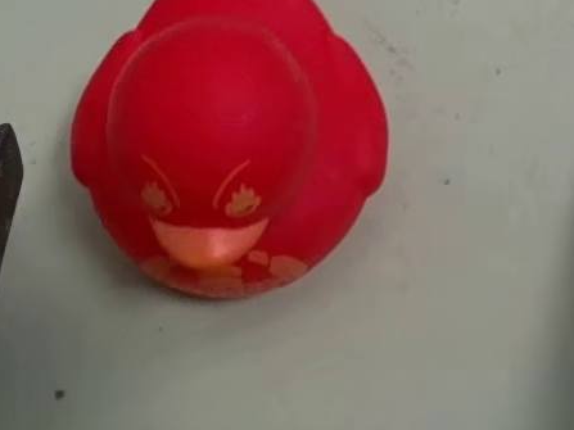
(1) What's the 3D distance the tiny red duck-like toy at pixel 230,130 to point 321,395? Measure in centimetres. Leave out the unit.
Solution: 5
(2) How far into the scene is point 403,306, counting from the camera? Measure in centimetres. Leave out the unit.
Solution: 13
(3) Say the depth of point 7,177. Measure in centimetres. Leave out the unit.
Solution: 12
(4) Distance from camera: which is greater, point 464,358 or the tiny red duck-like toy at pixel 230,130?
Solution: point 464,358
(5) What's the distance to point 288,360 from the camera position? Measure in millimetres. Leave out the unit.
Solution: 125
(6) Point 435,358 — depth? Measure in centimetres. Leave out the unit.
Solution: 12
